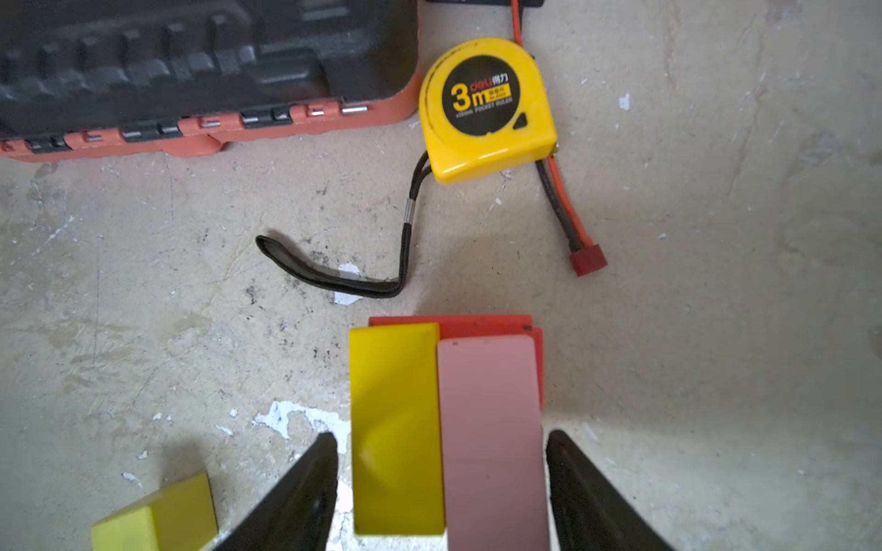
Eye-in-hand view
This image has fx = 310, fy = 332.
Judging by the wrist camera, the tool tip reaches alignment with the black strap near (x=334, y=281) by moving up.
The side-to-side move that centers the gripper on the pink block near (x=492, y=430) is 1.6 cm right.
The fingertips would come level with the yellow tape measure near (x=485, y=109) after a forward move of 9.3 cm.
The lateral correction needed for the yellow tape measure near (x=485, y=109) is to the right.
The gap between the jaw tips and the yellow block near (x=396, y=419) is about 1.5 cm.
Relative to the end effector, the black strap near (x=334, y=281) falls on the left.
